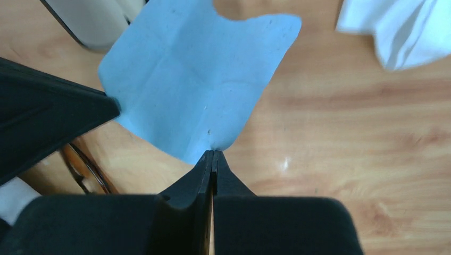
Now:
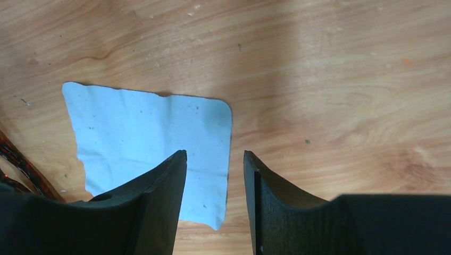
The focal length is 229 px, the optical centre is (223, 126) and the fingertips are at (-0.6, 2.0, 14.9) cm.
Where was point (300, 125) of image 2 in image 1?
[313, 179]
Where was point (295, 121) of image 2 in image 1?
[310, 177]
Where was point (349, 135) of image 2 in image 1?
[340, 190]
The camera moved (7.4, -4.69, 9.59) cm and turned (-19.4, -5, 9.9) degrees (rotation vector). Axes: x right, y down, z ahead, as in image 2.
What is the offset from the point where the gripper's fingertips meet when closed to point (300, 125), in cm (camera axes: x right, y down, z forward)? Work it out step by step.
Match in image 1: (313, 179)
Lens distortion: small
Corrected for the turn = (313, 179) rotated by (19.4, 5, -9.9) degrees = (337, 83)
Disparity in y = 83 - 125 = -42 px
Pixels from centre = 83 - 126 = -43 px
Depth = (focal length * move down - pixels from centre * move ahead) / disparity = (229 * (-4.69) - (-43) * 9.59) / (-42) = (-1074.01 - (-412.37)) / (-42) = -661.64 / (-42) = 15.8 cm
Right of the camera = (x - centre x) * depth / focal length = (300 - 223) * 15.8 / 229 = 5.3 cm
Down from the camera = (y - centre y) * depth / focal length = (125 - 126) * 15.8 / 229 = -0.1 cm
From the fingertips = (right, down, depth) - fingertips = (5.3, -0.1, 15.8) - (-0.6, 2.0, 14.9) = (5.9, -2.1, 0.9) cm
Is that point where the fingertips would close? no
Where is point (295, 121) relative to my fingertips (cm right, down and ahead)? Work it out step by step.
Match in image 1: (310, 177)
Lens distortion: small
Corrected for the turn = (310, 177) rotated by (19.4, 5, -9.9) degrees = (334, 81)
Disparity in y = 81 - 121 = -40 px
Pixels from centre = 81 - 126 = -45 px
Depth = (focal length * move down - pixels from centre * move ahead) / disparity = (229 * (-4.69) - (-45) * 9.59) / (-40) = (-1074.01 - (-431.55)) / (-40) = -642.46 / (-40) = 16.1 cm
Right of the camera = (x - centre x) * depth / focal length = (295 - 223) * 16.1 / 229 = 5.1 cm
Down from the camera = (y - centre y) * depth / focal length = (121 - 126) * 16.1 / 229 = -0.4 cm
From the fingertips = (right, down, depth) - fingertips = (5.1, -0.4, 16.1) - (-0.6, 2.0, 14.9) = (5.7, -2.4, 1.2) cm
Is that point where the fingertips would close? no
